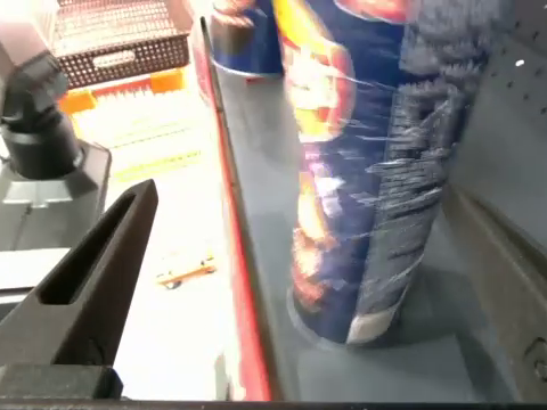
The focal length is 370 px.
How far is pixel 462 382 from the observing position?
8.21 inches

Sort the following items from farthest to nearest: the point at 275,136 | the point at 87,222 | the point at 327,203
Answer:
1. the point at 87,222
2. the point at 275,136
3. the point at 327,203

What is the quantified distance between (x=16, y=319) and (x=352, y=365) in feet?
0.616

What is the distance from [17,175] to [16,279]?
0.512ft

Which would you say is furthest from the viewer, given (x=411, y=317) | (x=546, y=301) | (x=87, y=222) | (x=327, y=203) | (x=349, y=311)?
(x=87, y=222)

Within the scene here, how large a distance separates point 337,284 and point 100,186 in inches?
16.78

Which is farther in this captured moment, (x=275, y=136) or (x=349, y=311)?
(x=275, y=136)

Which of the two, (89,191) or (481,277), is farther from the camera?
(89,191)

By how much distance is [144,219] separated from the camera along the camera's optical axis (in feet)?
0.355

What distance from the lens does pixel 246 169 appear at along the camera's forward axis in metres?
0.324

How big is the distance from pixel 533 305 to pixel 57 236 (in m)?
0.463

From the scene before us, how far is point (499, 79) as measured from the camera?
373mm

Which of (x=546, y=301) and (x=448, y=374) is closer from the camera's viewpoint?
(x=546, y=301)

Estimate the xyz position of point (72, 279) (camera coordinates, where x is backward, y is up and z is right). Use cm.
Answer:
(-8.4, -1.7, -4.5)

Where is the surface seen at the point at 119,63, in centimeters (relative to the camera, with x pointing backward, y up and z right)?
(-68.1, 26.0, -28.2)

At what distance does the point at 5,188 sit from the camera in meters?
0.463

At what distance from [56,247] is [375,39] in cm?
42.9

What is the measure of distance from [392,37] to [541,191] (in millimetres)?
272

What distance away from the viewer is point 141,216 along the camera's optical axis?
0.106 meters

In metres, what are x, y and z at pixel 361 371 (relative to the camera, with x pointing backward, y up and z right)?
(-0.214, -0.096, 0.051)

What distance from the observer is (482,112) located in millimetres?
365

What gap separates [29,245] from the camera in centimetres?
41.5

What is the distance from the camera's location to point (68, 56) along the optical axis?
650 millimetres
